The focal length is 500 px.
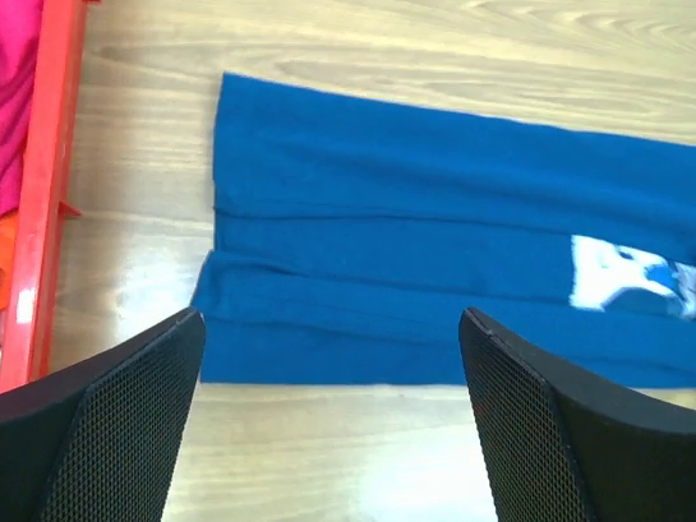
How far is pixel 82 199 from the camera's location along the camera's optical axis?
0.320 metres

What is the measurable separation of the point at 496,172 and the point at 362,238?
0.379ft

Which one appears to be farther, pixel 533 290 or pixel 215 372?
pixel 533 290

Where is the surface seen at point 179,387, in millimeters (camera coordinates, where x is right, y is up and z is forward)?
(-44, -33, 131)

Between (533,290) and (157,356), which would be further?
(533,290)

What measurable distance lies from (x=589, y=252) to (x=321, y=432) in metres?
0.247

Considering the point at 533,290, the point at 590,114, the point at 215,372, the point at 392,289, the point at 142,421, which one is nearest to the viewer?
the point at 142,421

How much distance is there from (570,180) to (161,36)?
0.322 metres

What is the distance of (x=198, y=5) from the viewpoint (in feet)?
1.159

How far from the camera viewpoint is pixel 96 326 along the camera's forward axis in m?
0.313

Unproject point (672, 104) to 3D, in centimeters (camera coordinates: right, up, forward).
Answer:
(28.3, 13.7, 43.0)

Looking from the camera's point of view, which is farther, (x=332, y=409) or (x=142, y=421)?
(x=332, y=409)

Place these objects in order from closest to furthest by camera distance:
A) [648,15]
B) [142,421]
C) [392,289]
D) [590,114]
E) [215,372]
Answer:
[142,421] < [215,372] < [392,289] < [590,114] < [648,15]

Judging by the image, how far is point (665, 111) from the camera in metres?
0.428

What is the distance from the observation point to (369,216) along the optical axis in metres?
0.355

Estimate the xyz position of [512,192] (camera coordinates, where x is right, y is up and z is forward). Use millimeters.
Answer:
(125, 52, 378)

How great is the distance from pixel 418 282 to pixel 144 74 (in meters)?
0.237

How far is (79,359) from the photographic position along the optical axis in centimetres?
30.9

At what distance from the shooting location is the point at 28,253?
9.40 inches

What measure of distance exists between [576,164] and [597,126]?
0.145 ft

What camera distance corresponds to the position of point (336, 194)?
13.84 inches

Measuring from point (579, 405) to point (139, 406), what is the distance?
0.284 ft

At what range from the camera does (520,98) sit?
15.69 inches
